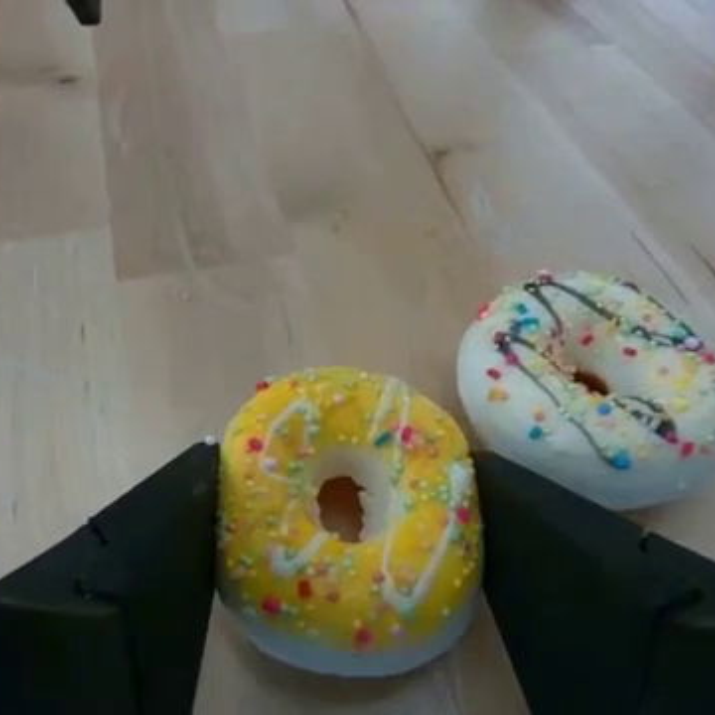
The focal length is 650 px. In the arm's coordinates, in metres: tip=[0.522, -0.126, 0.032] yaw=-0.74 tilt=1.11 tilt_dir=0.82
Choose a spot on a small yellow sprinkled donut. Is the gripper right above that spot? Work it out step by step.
Small yellow sprinkled donut: at (348, 521)
Going straight down, the gripper lands at: (353, 475)
Error right in the image ~ -0.001 m
Error up in the image ~ -0.009 m
Image right, in the arm's axes = (cos(yaw), sin(yaw)) = (cos(-0.74), sin(-0.74)) = (0.738, -0.674)
Image up, in the arm's axes = (-sin(yaw), cos(yaw)) = (0.674, 0.738)
Move = error right * image right + error up * image up = -0.001 * (0.738, -0.674) + (-0.009) * (0.674, 0.738) = (-0.007, -0.006) m
New position = tip + move = (0.522, -0.126) + (-0.007, -0.006) = (0.515, -0.132) m
Length of the move = sqrt((-0.007)**2 + (-0.006)**2) = 0.009 m
Lined up (within 0.02 m)? 0.009 < 0.02, so yes
